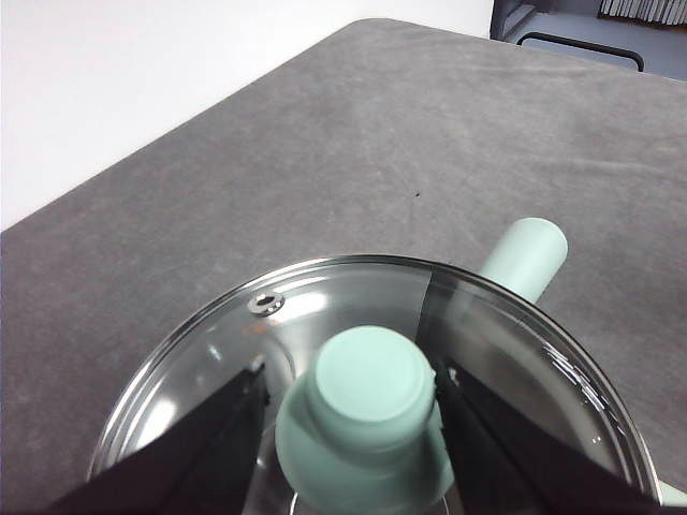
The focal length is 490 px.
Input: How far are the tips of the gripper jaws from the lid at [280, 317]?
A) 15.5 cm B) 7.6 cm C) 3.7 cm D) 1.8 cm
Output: B
